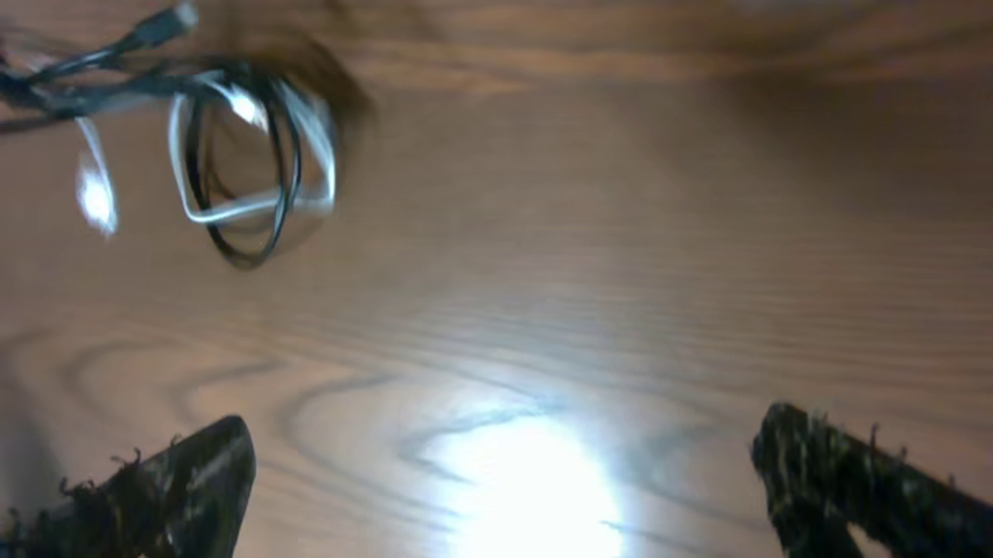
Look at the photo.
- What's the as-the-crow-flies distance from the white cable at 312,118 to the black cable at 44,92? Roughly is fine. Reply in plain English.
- A straight line from the white cable at 312,118 to the black cable at 44,92 would be 26cm long.
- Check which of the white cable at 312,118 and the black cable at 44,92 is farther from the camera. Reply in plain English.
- Of the white cable at 312,118 and the black cable at 44,92, the one farther from the camera is the black cable.
